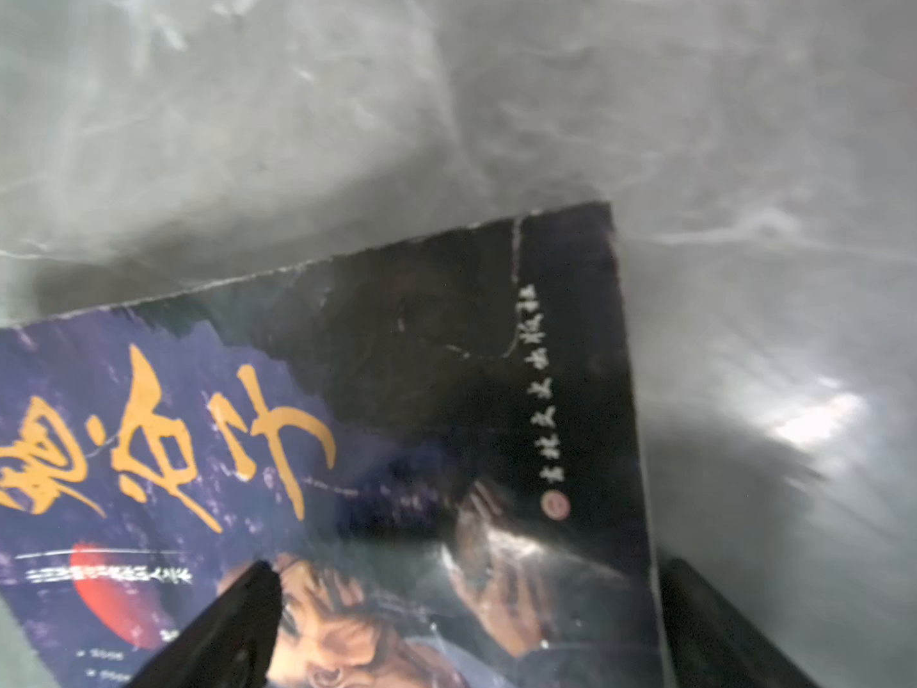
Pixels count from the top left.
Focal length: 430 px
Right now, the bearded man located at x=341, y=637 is 3.5 centimetres from the gripper tips.
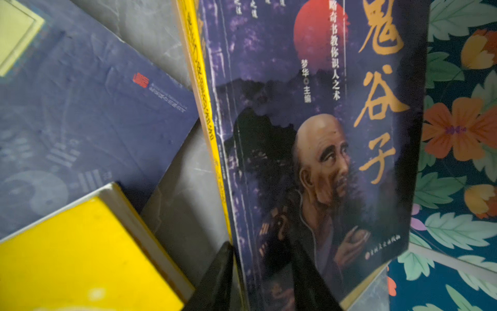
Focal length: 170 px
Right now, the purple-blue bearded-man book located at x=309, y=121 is 7.1 centimetres from the gripper tips.
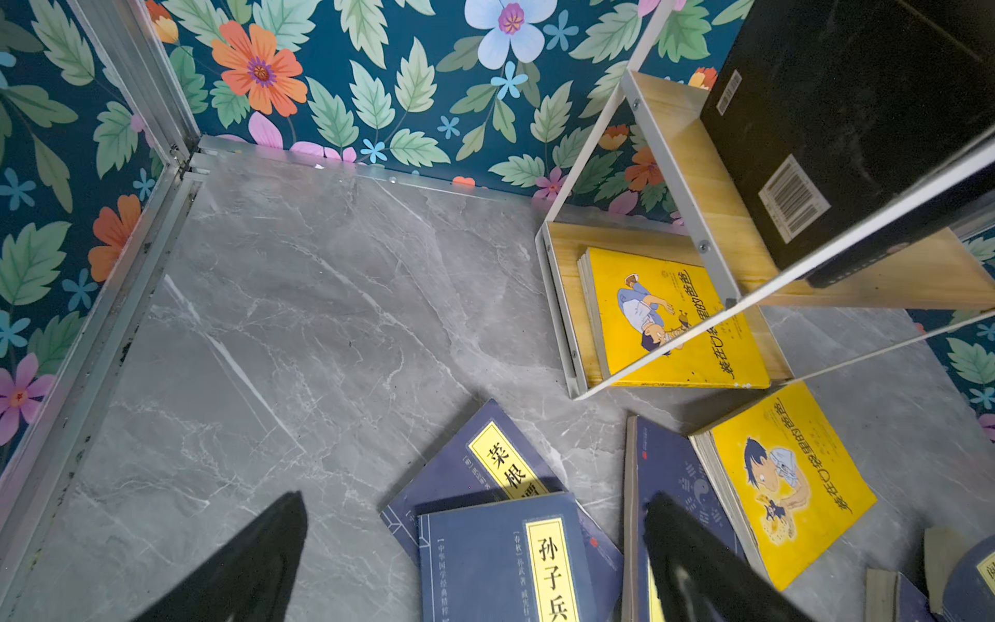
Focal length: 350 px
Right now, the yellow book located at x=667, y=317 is 37.0 centimetres from the gripper tips.
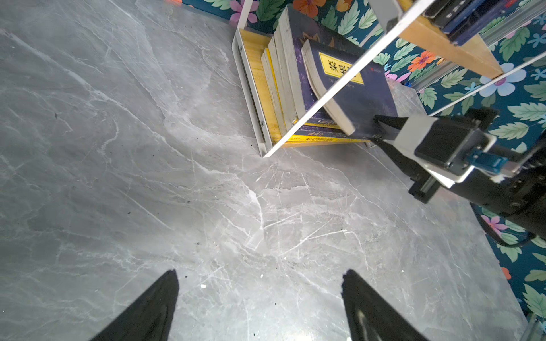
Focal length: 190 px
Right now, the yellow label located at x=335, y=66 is 26.3 centimetres from the gripper tips.
